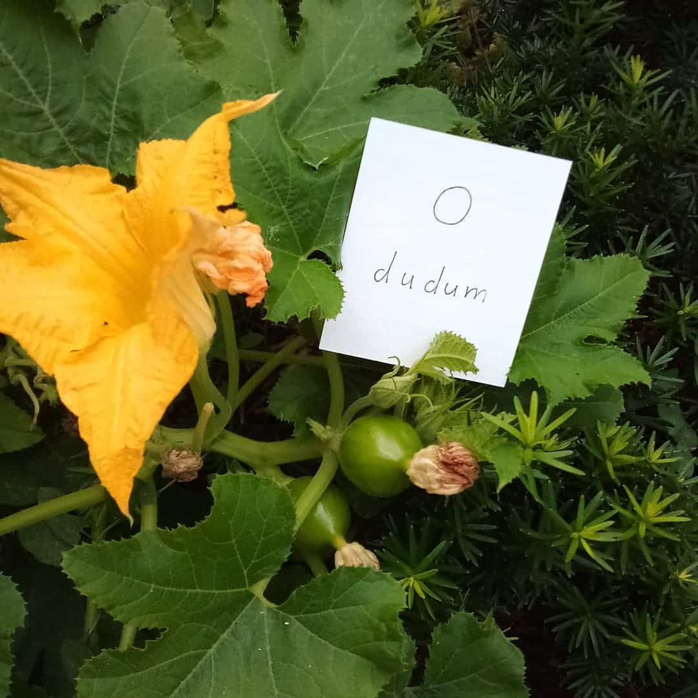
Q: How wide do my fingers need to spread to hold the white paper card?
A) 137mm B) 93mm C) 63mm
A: B
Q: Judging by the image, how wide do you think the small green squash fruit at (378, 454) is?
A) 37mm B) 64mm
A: A
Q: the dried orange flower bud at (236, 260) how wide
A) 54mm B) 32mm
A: B
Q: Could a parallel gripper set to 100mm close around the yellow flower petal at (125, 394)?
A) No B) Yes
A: B
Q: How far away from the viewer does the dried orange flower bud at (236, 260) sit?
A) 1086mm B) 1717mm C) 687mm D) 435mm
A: D
